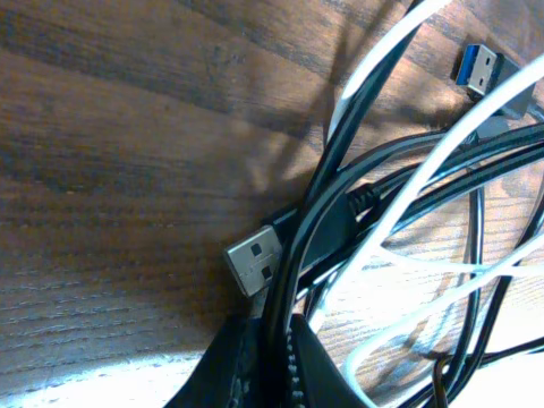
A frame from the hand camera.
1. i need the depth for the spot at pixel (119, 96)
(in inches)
2.4in.
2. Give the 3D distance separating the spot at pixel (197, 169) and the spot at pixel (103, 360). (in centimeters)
4.6cm.
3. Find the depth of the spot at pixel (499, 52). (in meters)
0.116m.
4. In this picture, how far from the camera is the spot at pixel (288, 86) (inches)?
3.2in.
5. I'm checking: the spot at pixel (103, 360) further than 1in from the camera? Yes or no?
Yes.
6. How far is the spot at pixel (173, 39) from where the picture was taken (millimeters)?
64mm.
